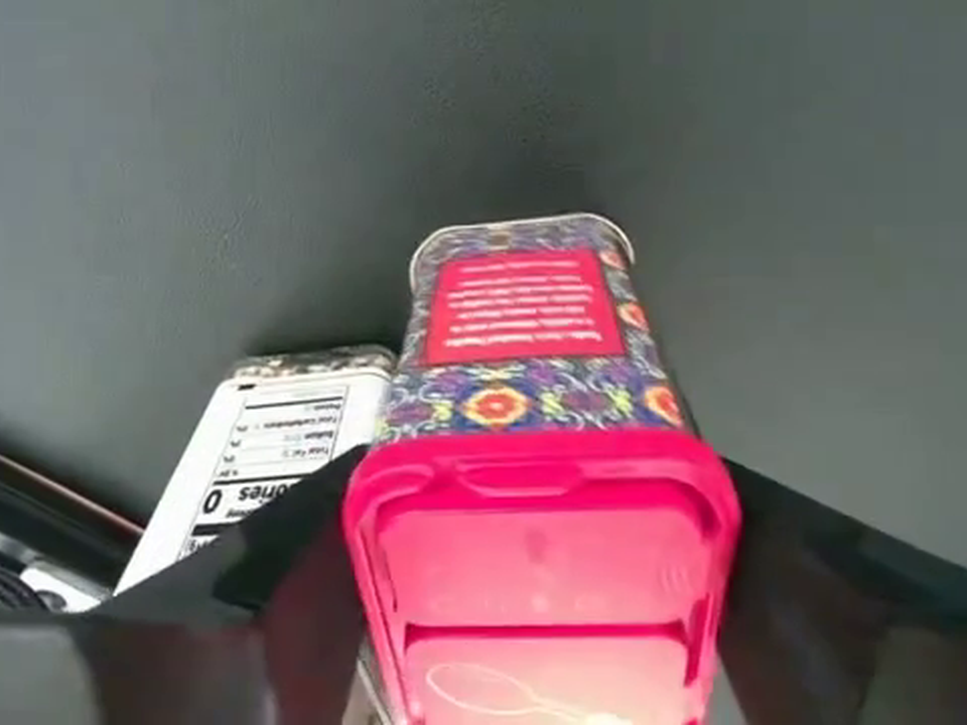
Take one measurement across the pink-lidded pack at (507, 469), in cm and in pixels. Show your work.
Physical size ≈ 4.1 cm
Opposite edges: (359, 469), (722, 469)
Size in pixels = 722 − 359 = 363 px
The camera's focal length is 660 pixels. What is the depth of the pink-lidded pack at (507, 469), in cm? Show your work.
Distance from the camera = focal length × physical size / size in pixels = 660 × 4.1 / 363 = 7.5 cm
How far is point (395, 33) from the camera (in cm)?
12.0
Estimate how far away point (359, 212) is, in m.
0.139
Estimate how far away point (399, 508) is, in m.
0.074
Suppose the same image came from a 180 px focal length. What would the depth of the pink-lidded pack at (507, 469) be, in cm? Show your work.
Distance from the camera = focal length × physical size / size in pixels = 180 × 4.1 / 363 = 2.0 cm
